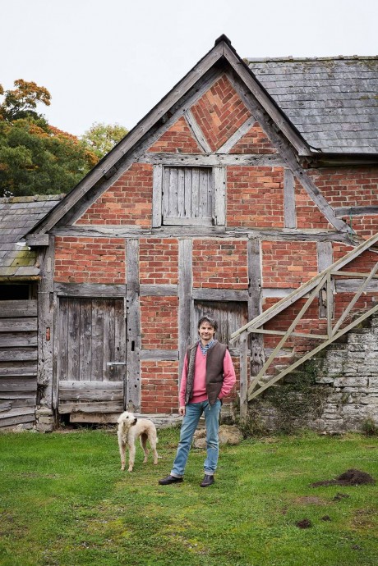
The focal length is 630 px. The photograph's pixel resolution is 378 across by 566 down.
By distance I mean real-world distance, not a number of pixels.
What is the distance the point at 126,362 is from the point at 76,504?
501 cm

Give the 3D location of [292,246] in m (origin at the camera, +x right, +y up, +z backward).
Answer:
(1.89, 0.67, -11.56)

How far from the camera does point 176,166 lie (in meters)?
11.7

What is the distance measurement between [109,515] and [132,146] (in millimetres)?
7088

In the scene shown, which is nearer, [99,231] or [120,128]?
[99,231]

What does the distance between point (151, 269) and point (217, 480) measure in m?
4.84

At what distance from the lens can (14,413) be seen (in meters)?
11.4

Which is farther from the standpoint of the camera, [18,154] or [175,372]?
[18,154]

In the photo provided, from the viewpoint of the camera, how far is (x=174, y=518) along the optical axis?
604cm

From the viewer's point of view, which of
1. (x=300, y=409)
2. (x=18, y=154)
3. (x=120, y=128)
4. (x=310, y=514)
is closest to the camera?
(x=310, y=514)

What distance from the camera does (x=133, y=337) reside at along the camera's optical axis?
1143 centimetres

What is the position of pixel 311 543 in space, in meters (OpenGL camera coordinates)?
(1.04, -2.22, -5.35)

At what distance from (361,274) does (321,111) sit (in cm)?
369

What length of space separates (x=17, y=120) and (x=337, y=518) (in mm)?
25673

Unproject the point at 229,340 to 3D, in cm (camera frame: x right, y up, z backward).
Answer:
(73, -104, -1128)

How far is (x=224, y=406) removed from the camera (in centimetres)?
1122

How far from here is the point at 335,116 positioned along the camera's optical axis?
40.5ft

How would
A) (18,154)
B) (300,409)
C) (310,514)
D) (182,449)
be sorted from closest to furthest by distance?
(310,514)
(182,449)
(300,409)
(18,154)

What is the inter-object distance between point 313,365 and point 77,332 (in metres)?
4.30

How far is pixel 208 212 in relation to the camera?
11672 mm

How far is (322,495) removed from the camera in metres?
6.66

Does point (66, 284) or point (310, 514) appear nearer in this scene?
point (310, 514)

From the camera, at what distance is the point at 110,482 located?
7434mm
